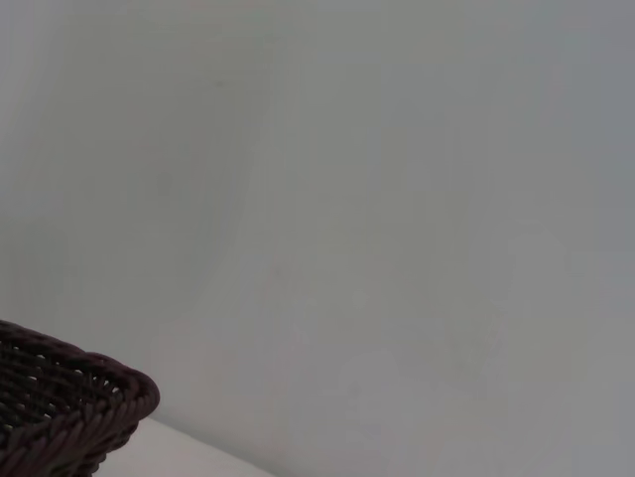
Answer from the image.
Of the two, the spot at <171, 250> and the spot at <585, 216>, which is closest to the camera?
The spot at <585, 216>.
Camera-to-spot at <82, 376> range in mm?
About 316 mm.
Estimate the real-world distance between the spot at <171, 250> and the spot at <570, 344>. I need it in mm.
About 315 mm.
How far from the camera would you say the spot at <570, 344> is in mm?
About 386 mm.
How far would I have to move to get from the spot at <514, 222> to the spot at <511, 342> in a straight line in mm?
About 80 mm.
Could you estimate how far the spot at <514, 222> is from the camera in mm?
About 388 mm.
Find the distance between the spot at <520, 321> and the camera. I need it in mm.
About 396 mm.
